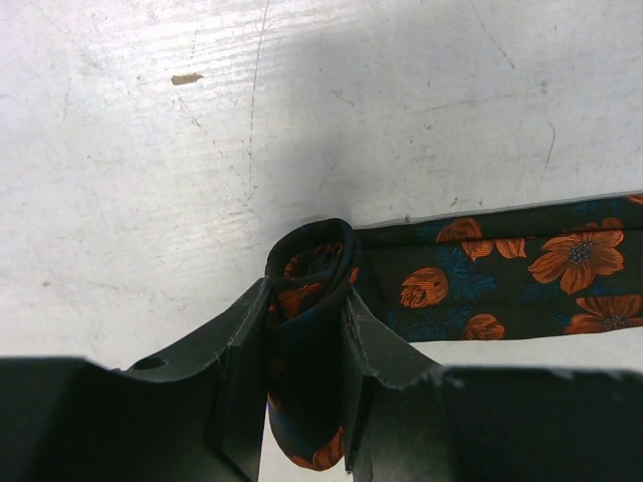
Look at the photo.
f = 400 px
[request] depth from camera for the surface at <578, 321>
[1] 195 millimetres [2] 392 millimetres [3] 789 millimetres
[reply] 1
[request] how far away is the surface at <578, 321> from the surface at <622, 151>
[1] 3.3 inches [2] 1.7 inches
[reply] 1
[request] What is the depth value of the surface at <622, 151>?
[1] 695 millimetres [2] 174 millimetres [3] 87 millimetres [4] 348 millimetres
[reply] 2
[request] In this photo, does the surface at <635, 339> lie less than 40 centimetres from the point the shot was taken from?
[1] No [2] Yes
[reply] 2
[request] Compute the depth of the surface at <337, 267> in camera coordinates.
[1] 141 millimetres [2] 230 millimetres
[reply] 1
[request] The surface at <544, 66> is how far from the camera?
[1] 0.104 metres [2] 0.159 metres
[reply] 2
